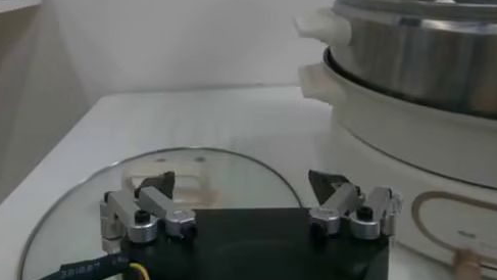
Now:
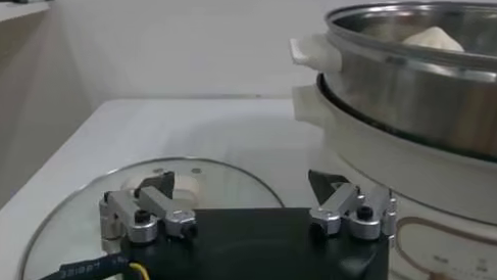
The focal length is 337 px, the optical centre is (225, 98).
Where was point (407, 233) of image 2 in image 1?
[429, 209]
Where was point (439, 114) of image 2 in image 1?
[460, 76]
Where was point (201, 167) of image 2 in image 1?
[206, 156]
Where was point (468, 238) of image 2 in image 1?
[496, 210]
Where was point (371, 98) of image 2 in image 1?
[384, 66]
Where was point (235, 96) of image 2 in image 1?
[237, 86]
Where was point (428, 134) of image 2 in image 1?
[448, 98]
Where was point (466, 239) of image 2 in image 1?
[494, 211]
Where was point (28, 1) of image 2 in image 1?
out of view
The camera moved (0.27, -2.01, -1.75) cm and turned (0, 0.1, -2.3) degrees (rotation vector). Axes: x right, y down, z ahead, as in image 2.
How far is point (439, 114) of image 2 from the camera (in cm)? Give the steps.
Same point in image 1: (460, 76)
Lens distortion: small
With the camera's turn undone = (460, 76) rotated by (0, -0.1, 2.3) degrees = (460, 85)
Disparity in y = 85 - 114 = -29 px
Pixels from centre = 85 - 98 = -13 px
Depth = (focal length * move down - pixels from centre * move ahead) / disparity = (337 * (-2.01) - (-13) * (-1.75)) / (-29) = (-677.37 - 22.75) / (-29) = -700.12 / (-29) = 24.1 cm
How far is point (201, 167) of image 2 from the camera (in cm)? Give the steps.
Same point in image 1: (206, 156)
Lens distortion: small
With the camera's turn undone = (206, 156) rotated by (0, -0.1, 2.3) degrees = (203, 155)
Disparity in y = 155 - 167 = -12 px
Pixels from centre = 155 - 98 = 57 px
Depth = (focal length * move down - pixels from centre * move ahead) / disparity = (337 * (-2.01) - 57 * (-1.75)) / (-12) = (-677.37 - (-99.75)) / (-12) = -577.62 / (-12) = 48.1 cm
